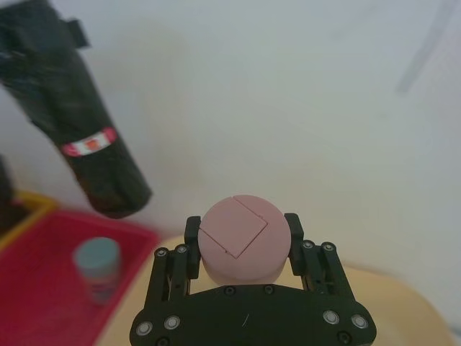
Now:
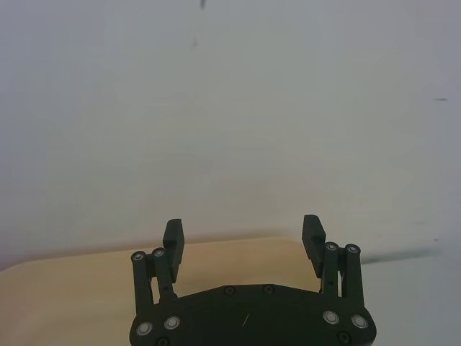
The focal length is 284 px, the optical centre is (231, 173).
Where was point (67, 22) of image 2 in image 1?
[303, 89]
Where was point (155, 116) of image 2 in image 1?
[332, 158]
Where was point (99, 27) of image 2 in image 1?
[322, 95]
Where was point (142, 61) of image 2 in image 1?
[340, 120]
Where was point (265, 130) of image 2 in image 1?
[414, 187]
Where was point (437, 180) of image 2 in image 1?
out of view
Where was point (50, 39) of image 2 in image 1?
[287, 96]
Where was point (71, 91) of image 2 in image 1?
[283, 129]
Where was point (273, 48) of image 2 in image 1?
[444, 130]
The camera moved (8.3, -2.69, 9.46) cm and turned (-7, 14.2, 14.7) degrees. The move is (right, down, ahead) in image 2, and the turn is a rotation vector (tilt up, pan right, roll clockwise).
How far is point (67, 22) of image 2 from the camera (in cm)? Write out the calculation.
In image 1: (303, 89)
Lens distortion: small
Without the rotation = (303, 89) rotated by (7, -14.2, -14.7) degrees = (205, 45)
Parallax in x = 205 - 67 = 138 px
Pixels from centre = 205 - 231 = -26 px
Depth = (focal length · move right - pixels from centre · move ahead) / parallax = (284 · 8.3 - (-26) · 9.46) / 138 = (2357.2 - (-245.96)) / 138 = 2603.16 / 138 = 18.9 cm
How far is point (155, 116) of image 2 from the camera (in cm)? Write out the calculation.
In image 1: (332, 158)
Lens distortion: small
Without the rotation = (332, 158) rotated by (7, -14.2, -14.7) degrees = (248, 109)
Parallax in x = 248 - 155 = 93 px
Pixels from centre = 248 - 231 = 17 px
Depth = (focal length · move right - pixels from centre · move ahead) / parallax = (284 · 8.3 - 17 · 9.46) / 93 = (2357.2 - 160.82) / 93 = 2196.38 / 93 = 23.6 cm
